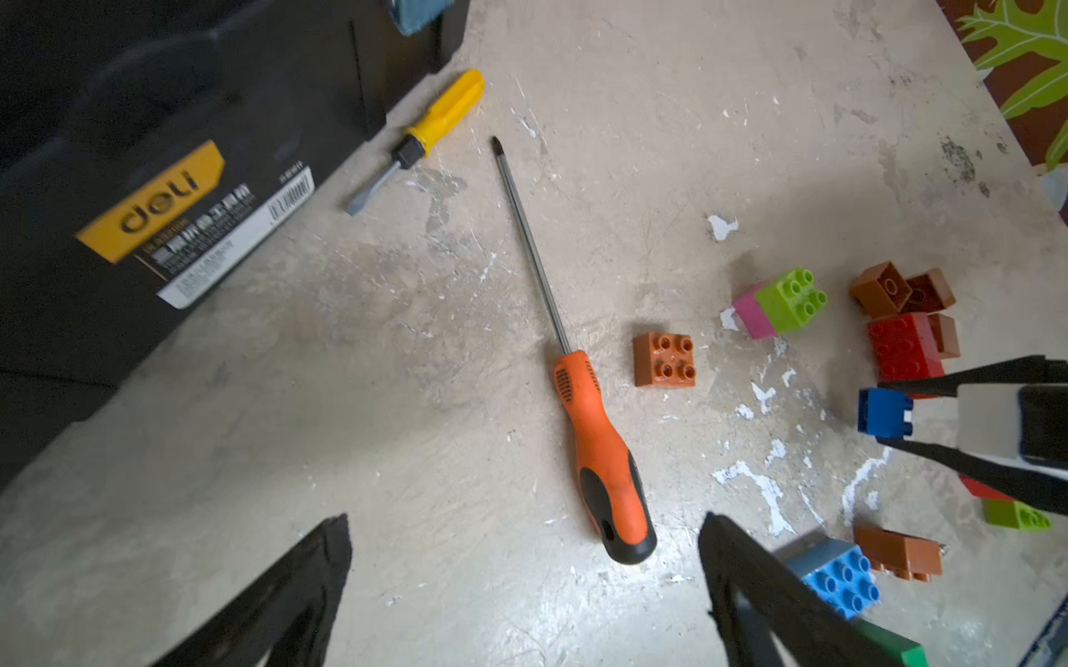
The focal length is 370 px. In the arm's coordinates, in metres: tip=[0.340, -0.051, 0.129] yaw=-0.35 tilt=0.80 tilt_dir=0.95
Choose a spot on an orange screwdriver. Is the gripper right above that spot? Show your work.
Orange screwdriver: pixel (602, 451)
Spot straight below the gripper: (473, 489)
Offset right in the picture ≈ 0.066 m
Offset up in the picture ≈ 0.019 m
Picture right, in the arm's axes = (cos(yaw), sin(yaw)) = (cos(-0.35), sin(-0.35)) = (0.939, -0.343)
Picture up, in the arm's axes = (-sin(yaw), cos(yaw)) = (0.343, 0.939)
Move = offset right × picture right + offset up × picture up = 0.066 × (0.939, -0.343) + 0.019 × (0.343, 0.939) = (0.068, -0.005) m
Goal = tip + move = (0.340, -0.051) + (0.068, -0.005) = (0.408, -0.056) m
Length of the move = √(0.068² + (-0.005)²) = 0.068 m
Lined up (within 0.02 m)? 0.068 ≥ 0.02, so no
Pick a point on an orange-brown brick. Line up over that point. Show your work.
Orange-brown brick: pixel (663, 359)
Spot straight below the gripper: (473, 489)
Offset right in the picture ≈ 0.115 m
Offset up in the picture ≈ 0.071 m
Picture right, in the arm's axes = (cos(yaw), sin(yaw)) = (cos(-0.35), sin(-0.35)) = (0.939, -0.343)
Picture up, in the arm's axes = (-sin(yaw), cos(yaw)) = (0.343, 0.939)
Move = offset right × picture right + offset up × picture up = 0.115 × (0.939, -0.343) + 0.071 × (0.343, 0.939) = (0.132, 0.027) m
Goal = tip + move = (0.340, -0.051) + (0.132, 0.027) = (0.472, -0.024) m
Length of the move = √(0.132² + 0.027²) = 0.135 m
Lined up to begin with (within 0.02 m)? 0.135 ≥ 0.02, so no
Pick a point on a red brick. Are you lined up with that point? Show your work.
Red brick: pixel (901, 347)
Spot straight below the gripper: (473, 489)
Offset right in the picture ≈ 0.338 m
Offset up in the picture ≈ 0.092 m
Picture right, in the arm's axes = (cos(yaw), sin(yaw)) = (cos(-0.35), sin(-0.35)) = (0.939, -0.343)
Picture up, in the arm's axes = (-sin(yaw), cos(yaw)) = (0.343, 0.939)
Move = offset right × picture right + offset up × picture up = 0.338 × (0.939, -0.343) + 0.092 × (0.343, 0.939) = (0.349, -0.030) m
Goal = tip + move = (0.340, -0.051) + (0.349, -0.030) = (0.689, -0.081) m
Length of the move = √(0.349² + (-0.030)²) = 0.350 m
Lined up (within 0.02 m)? 0.350 ≥ 0.02, so no
